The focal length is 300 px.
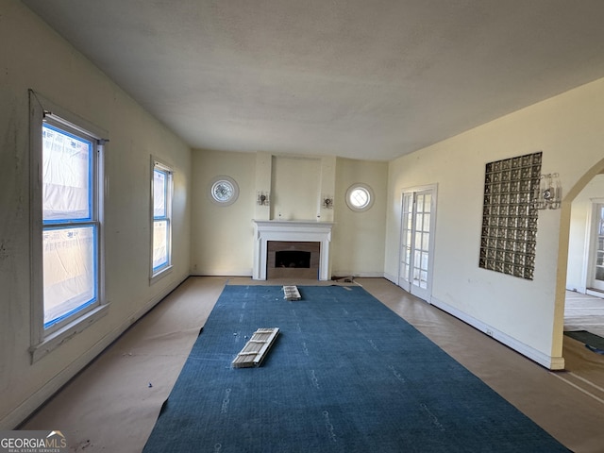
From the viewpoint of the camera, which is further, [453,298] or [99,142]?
[453,298]

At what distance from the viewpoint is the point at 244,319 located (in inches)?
154

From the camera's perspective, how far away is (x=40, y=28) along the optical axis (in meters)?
1.99

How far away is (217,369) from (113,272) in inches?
58.1

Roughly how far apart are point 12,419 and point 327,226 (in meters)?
5.32

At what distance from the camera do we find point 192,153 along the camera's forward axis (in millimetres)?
6277

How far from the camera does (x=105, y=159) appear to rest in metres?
2.81

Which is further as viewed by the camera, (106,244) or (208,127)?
(208,127)

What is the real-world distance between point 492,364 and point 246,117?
13.0 ft

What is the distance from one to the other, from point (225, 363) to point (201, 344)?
0.51 metres

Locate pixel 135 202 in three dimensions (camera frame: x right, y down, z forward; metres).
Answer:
(-1.99, -0.29, 3.54)

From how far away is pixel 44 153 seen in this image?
214 cm

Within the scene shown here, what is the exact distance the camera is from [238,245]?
6535 mm

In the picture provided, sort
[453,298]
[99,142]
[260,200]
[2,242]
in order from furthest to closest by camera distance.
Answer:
1. [260,200]
2. [453,298]
3. [99,142]
4. [2,242]

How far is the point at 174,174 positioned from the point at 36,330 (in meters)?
3.47

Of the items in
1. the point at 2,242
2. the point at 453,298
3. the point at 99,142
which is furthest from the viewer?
the point at 453,298

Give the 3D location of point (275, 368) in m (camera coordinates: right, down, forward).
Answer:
(-0.25, 1.30, 2.71)

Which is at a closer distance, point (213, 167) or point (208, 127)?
point (208, 127)

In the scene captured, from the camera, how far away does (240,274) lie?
6590mm

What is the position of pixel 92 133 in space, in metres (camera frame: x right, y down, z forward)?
(-1.83, -0.81, 2.59)

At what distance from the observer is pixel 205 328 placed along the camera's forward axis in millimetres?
3559

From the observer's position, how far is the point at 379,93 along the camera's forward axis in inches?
118

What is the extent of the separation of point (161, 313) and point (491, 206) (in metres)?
4.53
